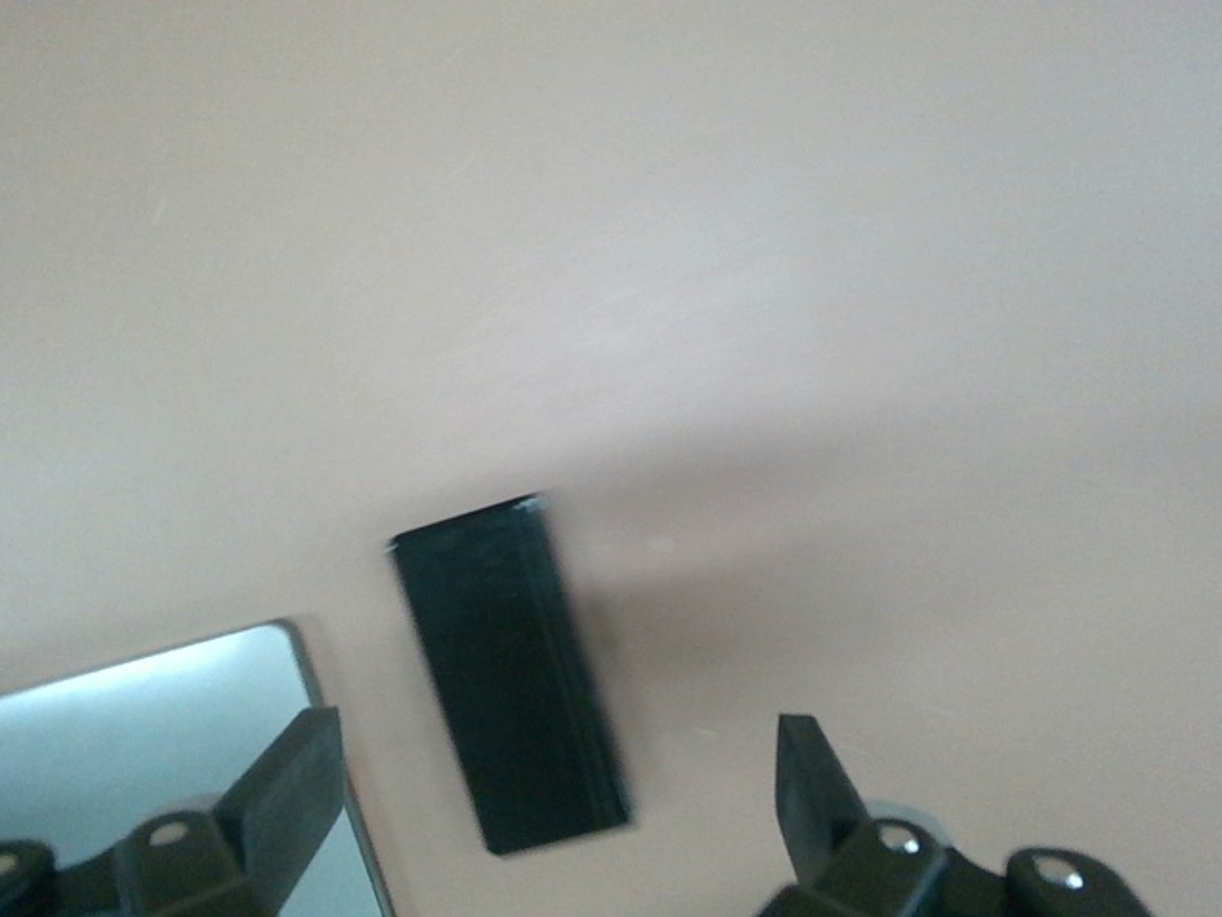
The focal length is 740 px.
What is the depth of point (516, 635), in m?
0.334
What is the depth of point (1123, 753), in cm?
33.5
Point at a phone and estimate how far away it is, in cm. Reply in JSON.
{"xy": [506, 675], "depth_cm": 33.6}
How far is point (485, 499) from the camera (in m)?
0.340
